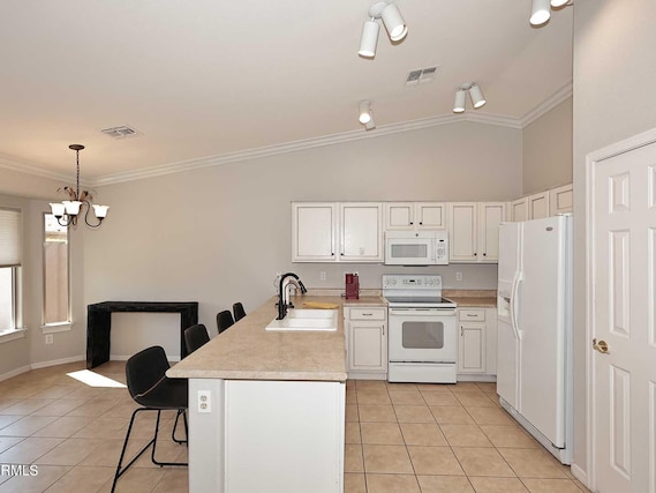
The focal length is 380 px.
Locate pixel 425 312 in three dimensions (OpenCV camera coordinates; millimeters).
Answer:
(1072, 720, 4199)

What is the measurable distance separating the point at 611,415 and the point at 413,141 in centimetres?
360

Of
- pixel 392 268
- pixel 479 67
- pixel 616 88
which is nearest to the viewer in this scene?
pixel 616 88

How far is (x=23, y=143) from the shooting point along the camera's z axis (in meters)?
3.56

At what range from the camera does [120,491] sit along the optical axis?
2.33 meters

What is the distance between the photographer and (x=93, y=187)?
5.08 metres

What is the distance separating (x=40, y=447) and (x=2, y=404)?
1.21 meters

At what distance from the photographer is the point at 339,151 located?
4944 millimetres

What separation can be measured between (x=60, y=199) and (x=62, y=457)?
10.6 ft

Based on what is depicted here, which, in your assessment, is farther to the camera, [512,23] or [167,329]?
[167,329]

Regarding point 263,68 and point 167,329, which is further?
point 167,329

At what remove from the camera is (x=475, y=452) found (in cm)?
284

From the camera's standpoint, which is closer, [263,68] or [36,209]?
[263,68]

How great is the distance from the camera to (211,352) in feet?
7.01

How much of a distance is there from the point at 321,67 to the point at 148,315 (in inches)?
151

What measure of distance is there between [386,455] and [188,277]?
338cm

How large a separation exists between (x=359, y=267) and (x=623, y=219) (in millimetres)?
3076

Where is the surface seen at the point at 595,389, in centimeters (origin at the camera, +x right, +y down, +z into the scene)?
(163, 87, 236)

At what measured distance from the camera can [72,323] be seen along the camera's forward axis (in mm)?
4962

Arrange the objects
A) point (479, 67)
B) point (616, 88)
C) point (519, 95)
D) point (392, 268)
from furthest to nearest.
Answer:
point (392, 268), point (519, 95), point (479, 67), point (616, 88)

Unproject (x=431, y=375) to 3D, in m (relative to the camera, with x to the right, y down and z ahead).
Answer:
(1.14, 1.42, 4.20)

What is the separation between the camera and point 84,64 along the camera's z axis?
239 centimetres

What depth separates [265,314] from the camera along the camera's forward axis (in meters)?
3.35
